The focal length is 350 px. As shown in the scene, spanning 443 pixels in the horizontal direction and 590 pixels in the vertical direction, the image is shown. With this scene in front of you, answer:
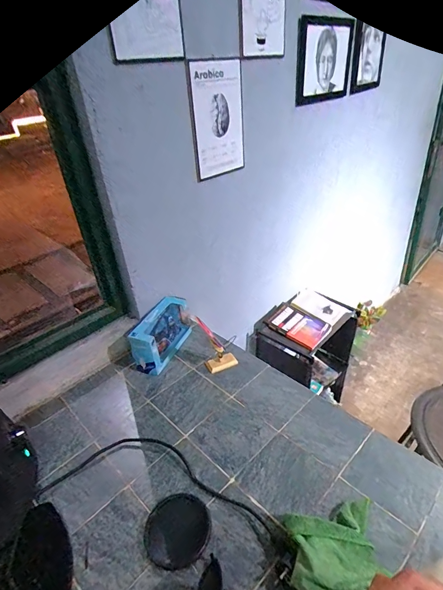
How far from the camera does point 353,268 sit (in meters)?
2.346

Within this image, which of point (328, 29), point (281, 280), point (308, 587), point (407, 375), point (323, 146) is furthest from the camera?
point (407, 375)

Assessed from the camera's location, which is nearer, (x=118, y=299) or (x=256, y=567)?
(x=256, y=567)

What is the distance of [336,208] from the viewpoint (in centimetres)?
186.6

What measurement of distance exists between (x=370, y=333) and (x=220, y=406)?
195.2 cm

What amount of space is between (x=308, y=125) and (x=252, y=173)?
13.78 inches

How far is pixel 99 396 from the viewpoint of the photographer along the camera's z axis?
3.092 feet

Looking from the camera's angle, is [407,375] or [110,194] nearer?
[110,194]

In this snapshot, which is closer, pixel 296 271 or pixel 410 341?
pixel 296 271

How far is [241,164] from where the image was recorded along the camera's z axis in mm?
1207

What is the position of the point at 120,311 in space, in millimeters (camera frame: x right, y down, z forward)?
(-318, 53, 1098)

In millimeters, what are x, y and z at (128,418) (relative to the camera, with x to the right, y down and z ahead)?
(-233, 309, 875)

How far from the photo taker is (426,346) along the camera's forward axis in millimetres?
2481

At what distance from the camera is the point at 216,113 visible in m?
1.036

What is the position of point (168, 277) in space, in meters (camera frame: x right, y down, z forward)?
(-0.187, -0.061, 1.243)

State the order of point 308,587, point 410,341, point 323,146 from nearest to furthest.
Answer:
point 308,587 → point 323,146 → point 410,341

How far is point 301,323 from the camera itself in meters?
1.490

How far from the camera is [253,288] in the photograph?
65.34 inches

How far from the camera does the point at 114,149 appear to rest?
2.864ft

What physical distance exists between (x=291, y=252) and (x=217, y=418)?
42.59 inches

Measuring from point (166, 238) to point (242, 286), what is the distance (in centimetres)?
58.0

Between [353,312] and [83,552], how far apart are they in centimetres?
133.2

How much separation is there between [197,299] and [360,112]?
1.210 metres
